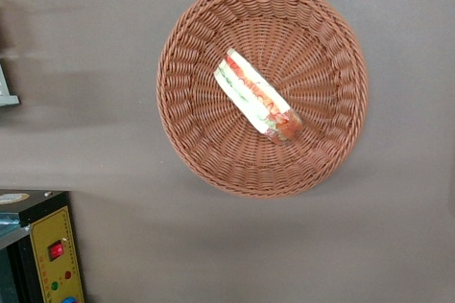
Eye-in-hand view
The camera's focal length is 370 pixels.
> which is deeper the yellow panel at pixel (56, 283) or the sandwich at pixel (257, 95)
The yellow panel is further away.
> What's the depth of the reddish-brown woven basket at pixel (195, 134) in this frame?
I'd say 56.9 cm.
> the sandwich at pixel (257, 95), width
Close to 5.0 cm.
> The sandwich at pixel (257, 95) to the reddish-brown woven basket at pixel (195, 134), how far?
Approximately 14.6 cm.
